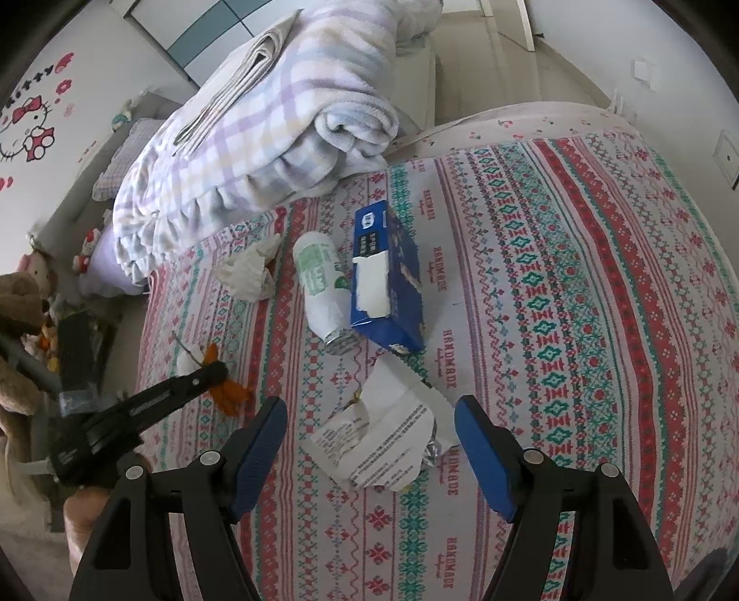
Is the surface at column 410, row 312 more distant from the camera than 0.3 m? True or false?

False.

